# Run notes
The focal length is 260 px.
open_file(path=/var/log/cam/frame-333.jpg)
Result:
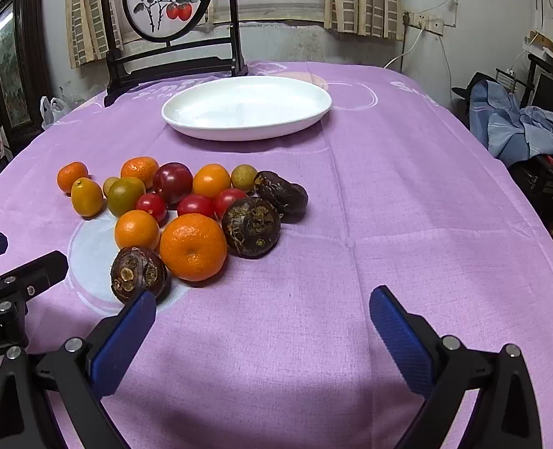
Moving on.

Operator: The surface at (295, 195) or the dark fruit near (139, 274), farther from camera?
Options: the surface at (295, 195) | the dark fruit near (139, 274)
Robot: the surface at (295, 195)
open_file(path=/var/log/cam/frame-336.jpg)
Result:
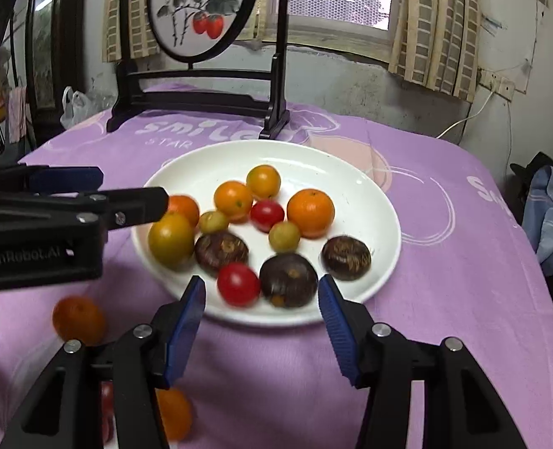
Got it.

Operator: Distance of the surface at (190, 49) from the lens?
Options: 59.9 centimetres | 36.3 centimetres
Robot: 36.3 centimetres
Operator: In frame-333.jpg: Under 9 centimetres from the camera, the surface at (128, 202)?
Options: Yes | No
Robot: No
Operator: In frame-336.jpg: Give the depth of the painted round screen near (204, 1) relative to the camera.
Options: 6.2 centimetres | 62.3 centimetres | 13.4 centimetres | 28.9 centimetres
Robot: 28.9 centimetres
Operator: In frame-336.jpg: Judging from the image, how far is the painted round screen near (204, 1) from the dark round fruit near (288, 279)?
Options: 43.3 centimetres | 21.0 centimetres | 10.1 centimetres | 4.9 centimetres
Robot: 43.3 centimetres
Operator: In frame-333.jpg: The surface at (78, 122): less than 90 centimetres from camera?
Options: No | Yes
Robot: Yes
